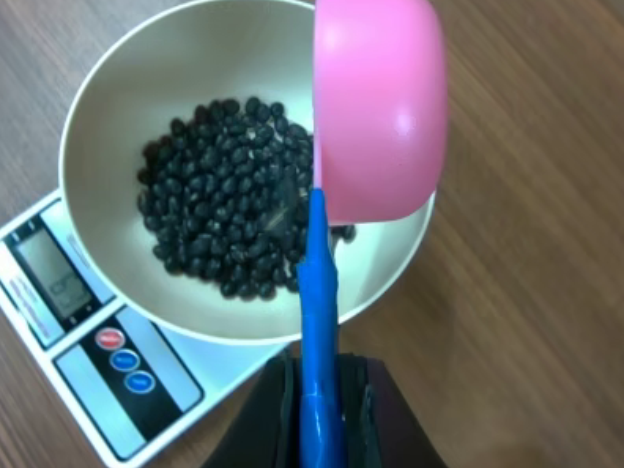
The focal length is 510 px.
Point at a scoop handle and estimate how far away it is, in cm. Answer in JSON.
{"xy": [322, 426], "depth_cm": 7.3}
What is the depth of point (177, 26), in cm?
25.2
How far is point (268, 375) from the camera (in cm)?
8.2
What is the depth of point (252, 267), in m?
0.270
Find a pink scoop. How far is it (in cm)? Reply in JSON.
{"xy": [377, 32], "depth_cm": 12.8}
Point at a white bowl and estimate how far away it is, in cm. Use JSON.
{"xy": [224, 48], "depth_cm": 27.5}
